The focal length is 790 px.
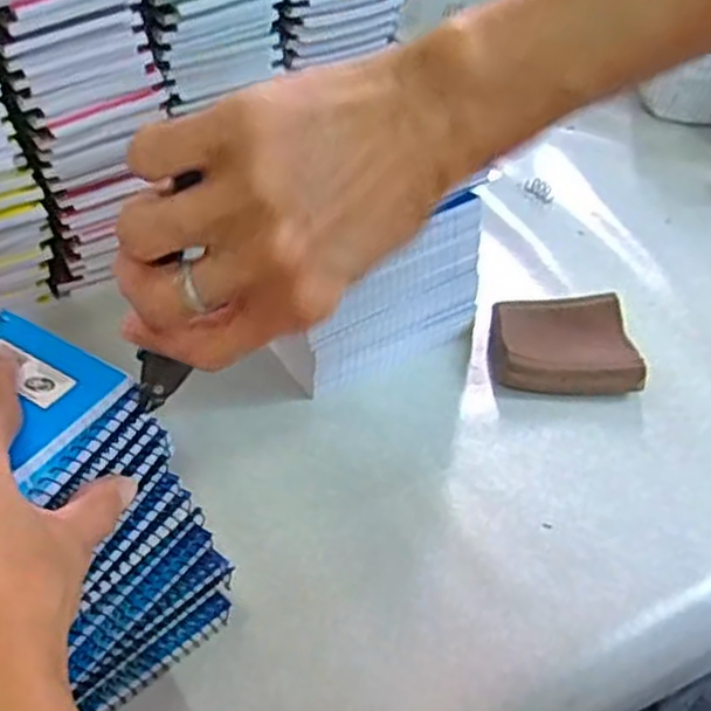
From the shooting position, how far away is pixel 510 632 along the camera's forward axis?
1.324 feet

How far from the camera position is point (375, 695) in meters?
0.373

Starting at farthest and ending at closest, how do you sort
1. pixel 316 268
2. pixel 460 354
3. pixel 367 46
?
pixel 367 46, pixel 460 354, pixel 316 268

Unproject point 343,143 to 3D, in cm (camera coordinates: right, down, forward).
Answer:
(-0.5, -6.4, 26.8)

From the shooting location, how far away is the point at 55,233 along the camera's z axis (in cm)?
57.3

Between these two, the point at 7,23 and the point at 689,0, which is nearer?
the point at 689,0

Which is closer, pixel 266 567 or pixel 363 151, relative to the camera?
pixel 363 151

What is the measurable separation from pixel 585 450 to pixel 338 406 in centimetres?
15.8

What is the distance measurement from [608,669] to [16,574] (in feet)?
1.007

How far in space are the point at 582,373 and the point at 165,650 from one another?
31.5 centimetres

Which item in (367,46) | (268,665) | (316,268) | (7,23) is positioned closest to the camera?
(316,268)

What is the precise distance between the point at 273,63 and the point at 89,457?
15.18 inches

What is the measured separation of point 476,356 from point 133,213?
13.42 inches

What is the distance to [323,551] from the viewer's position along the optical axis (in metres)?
0.438

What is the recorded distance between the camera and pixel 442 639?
0.399 m

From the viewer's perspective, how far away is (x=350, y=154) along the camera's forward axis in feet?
0.884

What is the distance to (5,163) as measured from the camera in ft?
1.733

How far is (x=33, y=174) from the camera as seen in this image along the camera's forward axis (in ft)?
1.782

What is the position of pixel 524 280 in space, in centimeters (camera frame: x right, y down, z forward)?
(11.7, -4.7, 58.8)

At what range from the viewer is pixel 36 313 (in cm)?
59.2

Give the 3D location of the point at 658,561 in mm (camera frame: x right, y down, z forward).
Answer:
(169, 118, 441)

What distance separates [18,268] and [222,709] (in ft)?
1.183
